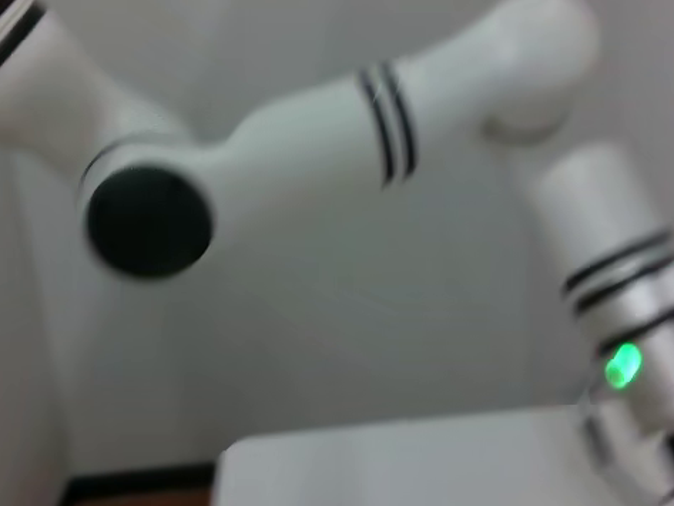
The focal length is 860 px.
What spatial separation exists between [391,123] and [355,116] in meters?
0.018

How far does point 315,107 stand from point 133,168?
97mm

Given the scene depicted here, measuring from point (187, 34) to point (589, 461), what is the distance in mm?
1115

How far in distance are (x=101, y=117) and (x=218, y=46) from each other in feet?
3.899

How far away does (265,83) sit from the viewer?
1599mm

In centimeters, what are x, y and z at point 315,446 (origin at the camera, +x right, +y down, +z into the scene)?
(-2.0, 18.5, 82.4)

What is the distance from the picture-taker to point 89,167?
434 millimetres

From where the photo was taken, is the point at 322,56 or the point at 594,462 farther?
the point at 322,56

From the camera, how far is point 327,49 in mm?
1569

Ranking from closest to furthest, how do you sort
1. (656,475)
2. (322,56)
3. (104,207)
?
(104,207), (656,475), (322,56)

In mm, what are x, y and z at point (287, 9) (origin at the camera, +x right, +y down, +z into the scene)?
(-89, -436, 1542)

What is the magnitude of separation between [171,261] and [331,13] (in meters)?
1.206

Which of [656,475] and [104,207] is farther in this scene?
[656,475]

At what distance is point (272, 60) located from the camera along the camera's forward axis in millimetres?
1582

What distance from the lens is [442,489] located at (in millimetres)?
745

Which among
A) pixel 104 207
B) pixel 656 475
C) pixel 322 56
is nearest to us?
pixel 104 207

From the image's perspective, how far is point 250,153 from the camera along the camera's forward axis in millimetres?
433

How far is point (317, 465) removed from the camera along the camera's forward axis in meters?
0.796

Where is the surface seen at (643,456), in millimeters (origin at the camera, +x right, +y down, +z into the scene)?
(256, 171, 733)

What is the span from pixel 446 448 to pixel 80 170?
0.483 meters

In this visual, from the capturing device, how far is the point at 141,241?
0.415 meters

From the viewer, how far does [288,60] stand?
5.185 feet
